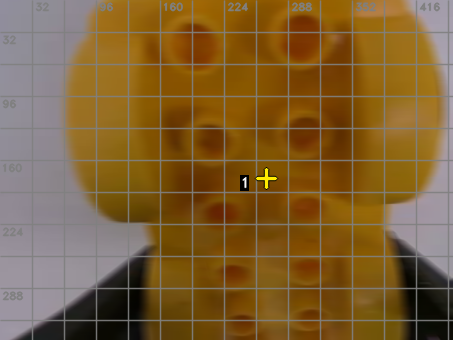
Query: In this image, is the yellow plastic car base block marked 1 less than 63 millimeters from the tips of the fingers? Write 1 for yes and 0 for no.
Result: 1
